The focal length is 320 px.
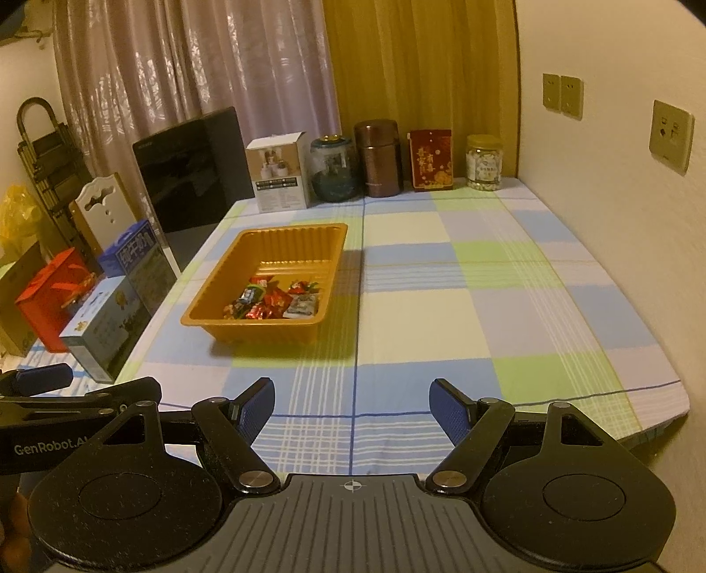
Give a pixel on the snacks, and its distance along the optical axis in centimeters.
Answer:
(273,301), 46.0 centimeters

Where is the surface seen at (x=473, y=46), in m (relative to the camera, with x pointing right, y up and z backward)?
(0.314, 0.672, -0.616)

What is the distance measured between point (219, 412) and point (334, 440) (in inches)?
11.06

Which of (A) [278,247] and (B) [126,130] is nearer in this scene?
(A) [278,247]

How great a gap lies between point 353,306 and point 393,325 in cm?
7.7

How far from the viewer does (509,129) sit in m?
0.762

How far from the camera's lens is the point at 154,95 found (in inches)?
52.08

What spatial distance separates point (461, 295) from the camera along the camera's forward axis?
1.614ft

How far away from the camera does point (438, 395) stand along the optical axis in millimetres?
118

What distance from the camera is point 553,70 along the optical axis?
490mm

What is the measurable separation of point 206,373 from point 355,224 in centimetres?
45.4

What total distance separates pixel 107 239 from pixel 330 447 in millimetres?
1484

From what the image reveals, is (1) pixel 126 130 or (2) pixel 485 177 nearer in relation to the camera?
(2) pixel 485 177

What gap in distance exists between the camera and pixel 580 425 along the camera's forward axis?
0.069m

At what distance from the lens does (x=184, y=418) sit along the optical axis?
8.1cm

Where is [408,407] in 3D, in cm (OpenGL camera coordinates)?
(6.3, -11.7, -35.6)

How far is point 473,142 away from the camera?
73.7 cm

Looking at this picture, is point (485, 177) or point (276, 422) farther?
point (485, 177)
